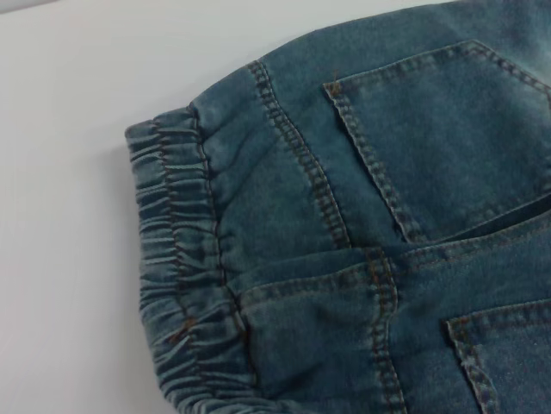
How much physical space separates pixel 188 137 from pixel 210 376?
0.442 ft

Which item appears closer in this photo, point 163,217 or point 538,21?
point 163,217

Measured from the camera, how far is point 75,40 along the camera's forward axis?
0.369m

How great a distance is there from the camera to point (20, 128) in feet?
1.091

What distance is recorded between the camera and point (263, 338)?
0.824 feet

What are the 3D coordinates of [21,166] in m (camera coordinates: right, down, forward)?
(-0.149, -0.027, 0.318)

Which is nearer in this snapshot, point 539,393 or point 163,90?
point 539,393

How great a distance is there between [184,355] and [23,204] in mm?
136

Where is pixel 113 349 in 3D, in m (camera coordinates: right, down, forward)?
(-0.078, 0.069, 0.264)

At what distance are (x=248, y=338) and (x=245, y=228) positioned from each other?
2.29 inches

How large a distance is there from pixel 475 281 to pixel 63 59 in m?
0.296

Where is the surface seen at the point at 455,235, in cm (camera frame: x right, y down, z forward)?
(10.0, 1.3, 28.4)

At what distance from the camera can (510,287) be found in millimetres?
260

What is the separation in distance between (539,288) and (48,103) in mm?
307

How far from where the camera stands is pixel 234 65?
1.168ft

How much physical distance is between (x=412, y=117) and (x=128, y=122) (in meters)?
0.177

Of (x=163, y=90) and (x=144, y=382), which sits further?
(x=163, y=90)

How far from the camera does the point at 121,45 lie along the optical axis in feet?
1.201

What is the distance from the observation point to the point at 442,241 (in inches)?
11.09

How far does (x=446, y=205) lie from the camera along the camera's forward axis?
29.2 cm

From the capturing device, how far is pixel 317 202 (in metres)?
0.285
